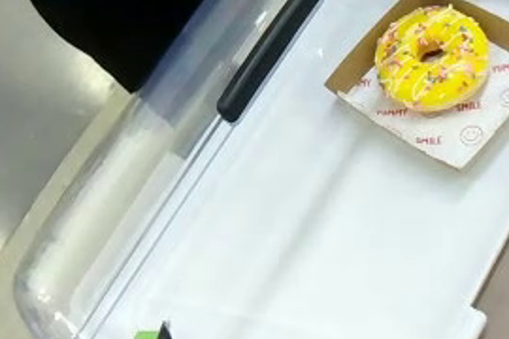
Is the pixel column number of the yellow donut higher than that of the image's centre column?
A. no
B. yes
Answer: B
In the picture, is moving to the yellow donut from the centre a move towards or away from the left edge?
A. towards
B. away from
Answer: B
Between saying the cardboard box seen at (x=449, y=136) is on the photo's right and saying it is on the photo's left, which is accurate, the second or the first?
A. the first
B. the second
Answer: A
